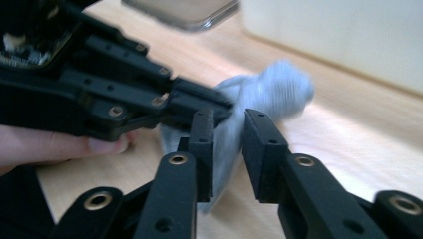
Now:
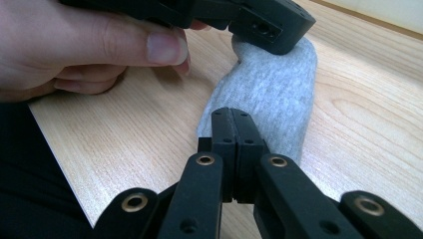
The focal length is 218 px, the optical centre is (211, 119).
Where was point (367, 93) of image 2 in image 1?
[356, 157]
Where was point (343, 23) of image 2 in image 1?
[329, 77]
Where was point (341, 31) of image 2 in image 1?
[327, 86]
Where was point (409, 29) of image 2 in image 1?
[393, 83]
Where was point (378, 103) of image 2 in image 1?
[368, 168]
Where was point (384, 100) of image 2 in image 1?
[374, 164]
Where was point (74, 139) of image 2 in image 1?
hidden
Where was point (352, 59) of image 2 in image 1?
[339, 118]
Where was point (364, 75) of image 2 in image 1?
[352, 136]
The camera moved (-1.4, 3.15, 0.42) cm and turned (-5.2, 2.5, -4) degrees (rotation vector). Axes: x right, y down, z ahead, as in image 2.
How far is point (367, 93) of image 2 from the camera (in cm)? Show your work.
Same point in image 1: (356, 157)
Lens distortion: small
Without the rotation = (356, 157) rotated by (5.2, -2.5, 4) degrees = (339, 145)
Parallax in y = 145 − 93 = 52 px
Pixels from centre = 145 − 119 = 26 px
Depth = (focal length × move down − pixels from centre × move ahead) / parallax = (218 × 3.15 − 26 × 0.42) / 52 = (686.7 − 10.92) / 52 = 675.78 / 52 = 13.0 cm
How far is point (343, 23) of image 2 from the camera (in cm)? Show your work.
Same point in image 1: (329, 77)
Lens distortion: small
Without the rotation = (329, 77) rotated by (5.2, -2.5, 4) degrees = (322, 65)
Parallax in y = 65 − 23 = 42 px
Pixels from centre = 65 − 119 = -54 px
Depth = (focal length × move down − pixels from centre × move ahead) / parallax = (218 × 3.15 − (-54) × 0.42) / 42 = (686.7 − (-22.68)) / 42 = 709.38 / 42 = 16.9 cm
